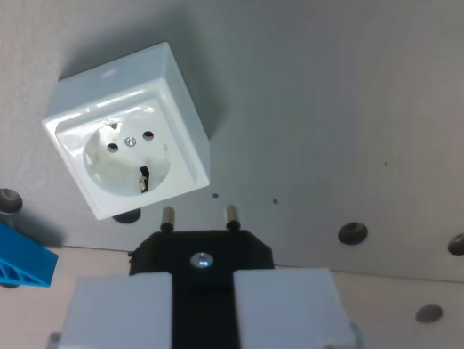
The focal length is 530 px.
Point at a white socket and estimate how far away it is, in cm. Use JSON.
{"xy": [121, 121], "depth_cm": 24.1}
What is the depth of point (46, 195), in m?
0.32
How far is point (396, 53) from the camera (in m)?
0.28
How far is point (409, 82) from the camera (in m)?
0.29
